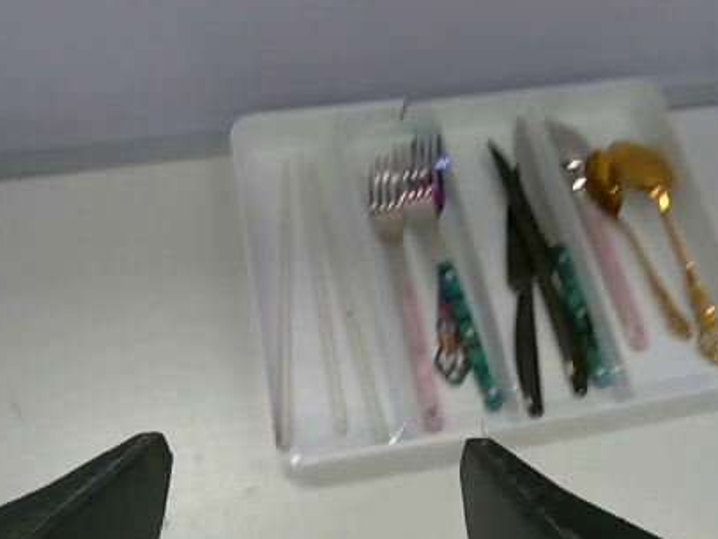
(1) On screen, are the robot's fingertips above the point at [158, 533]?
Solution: yes
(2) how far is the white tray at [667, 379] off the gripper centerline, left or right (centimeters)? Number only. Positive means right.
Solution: 24.3
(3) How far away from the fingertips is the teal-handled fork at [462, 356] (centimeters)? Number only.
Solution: 36.1
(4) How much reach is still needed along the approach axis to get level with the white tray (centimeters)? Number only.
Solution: 23.3
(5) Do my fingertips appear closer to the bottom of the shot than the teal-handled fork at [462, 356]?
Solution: yes
